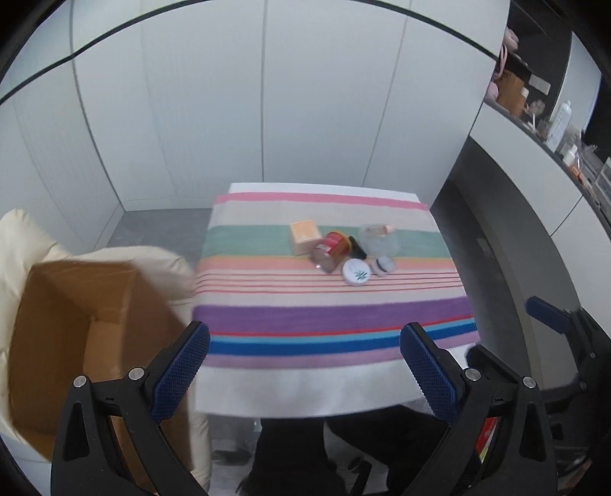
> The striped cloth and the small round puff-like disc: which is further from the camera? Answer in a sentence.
Given the striped cloth and the small round puff-like disc, the farther one from the lens is the small round puff-like disc.
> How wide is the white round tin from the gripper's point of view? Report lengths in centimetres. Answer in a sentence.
From the image, the width of the white round tin is estimated at 6.0 cm.
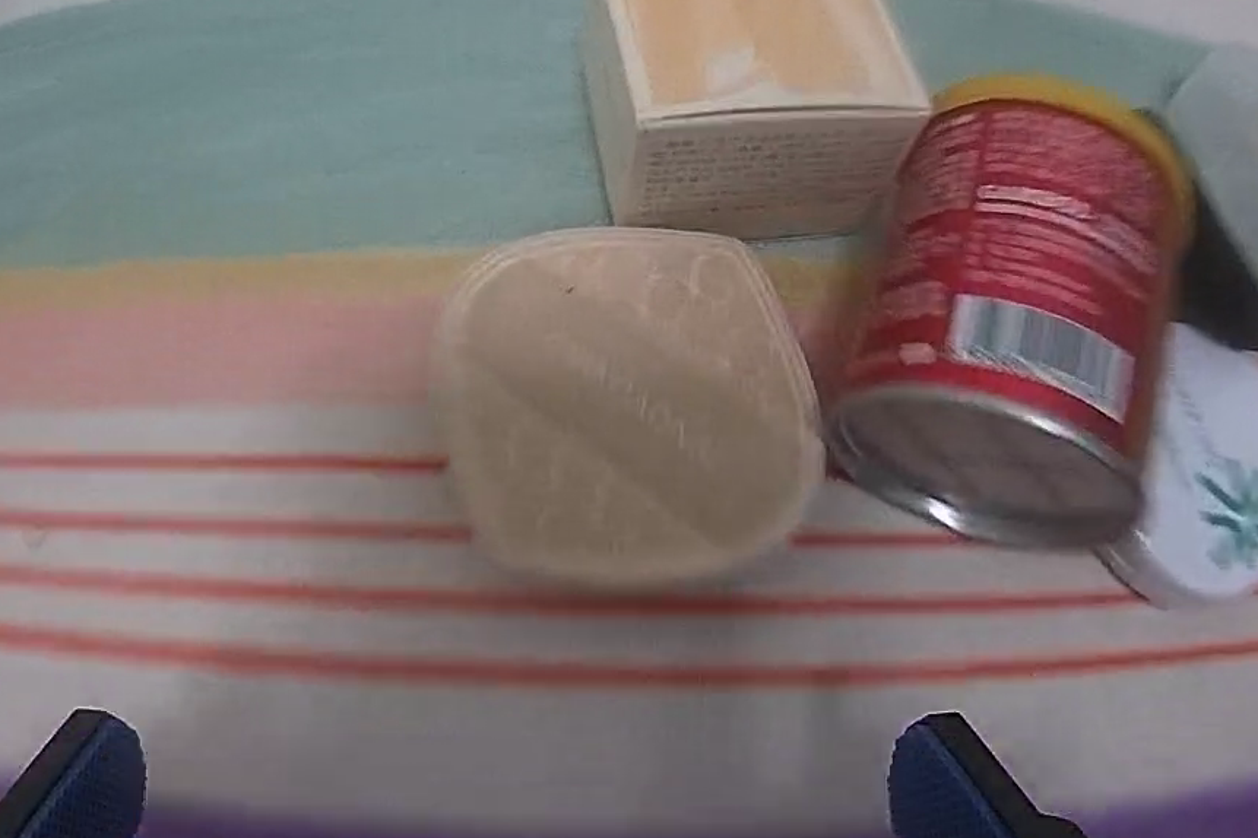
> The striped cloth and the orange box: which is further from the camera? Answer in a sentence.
Given the striped cloth and the orange box, the farther one from the lens is the striped cloth.
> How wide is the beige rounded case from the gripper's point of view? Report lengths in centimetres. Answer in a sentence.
From the image, the width of the beige rounded case is estimated at 6.6 cm.
